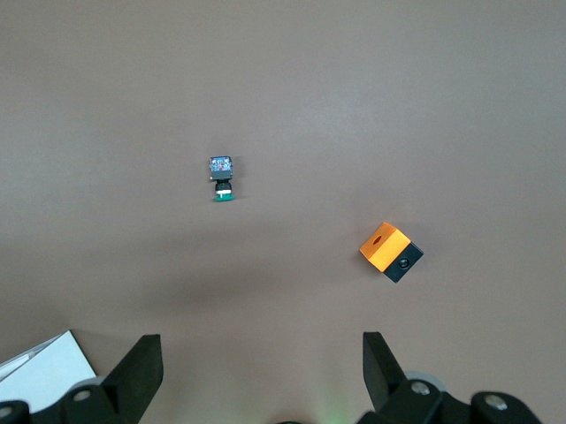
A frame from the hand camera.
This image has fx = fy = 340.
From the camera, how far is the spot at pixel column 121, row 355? 681 mm
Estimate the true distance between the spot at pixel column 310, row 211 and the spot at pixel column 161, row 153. 294 mm
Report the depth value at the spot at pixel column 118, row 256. 652 mm
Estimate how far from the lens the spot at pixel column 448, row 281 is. 653 mm
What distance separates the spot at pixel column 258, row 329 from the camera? 671 mm
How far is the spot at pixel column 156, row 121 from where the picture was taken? 615 mm
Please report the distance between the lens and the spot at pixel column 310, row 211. 636 mm
